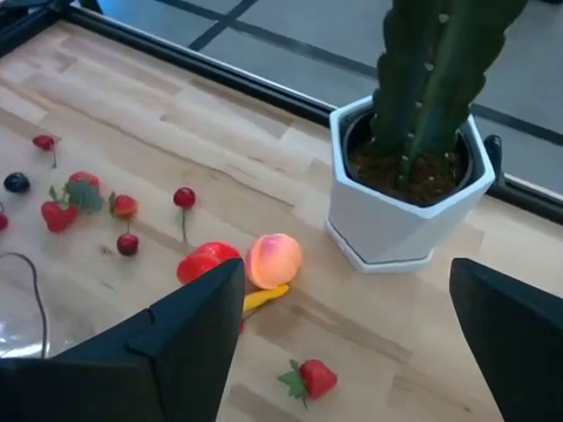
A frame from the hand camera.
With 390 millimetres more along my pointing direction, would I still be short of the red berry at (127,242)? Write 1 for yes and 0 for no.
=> 0
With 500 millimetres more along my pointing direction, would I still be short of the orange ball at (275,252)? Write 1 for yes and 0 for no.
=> 0
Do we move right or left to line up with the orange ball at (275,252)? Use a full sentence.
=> Relative to the end effector, the orange ball at (275,252) falls on the left.
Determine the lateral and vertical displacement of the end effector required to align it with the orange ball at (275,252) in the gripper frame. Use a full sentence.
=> Aligning the claw with the orange ball at (275,252) in the gripper frame takes 57 millimetres left and 117 millimetres down.
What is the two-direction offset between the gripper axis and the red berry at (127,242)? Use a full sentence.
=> The sideways and vertical offset from the gripper's axis to the red berry at (127,242) is 216 millimetres left and 119 millimetres down.
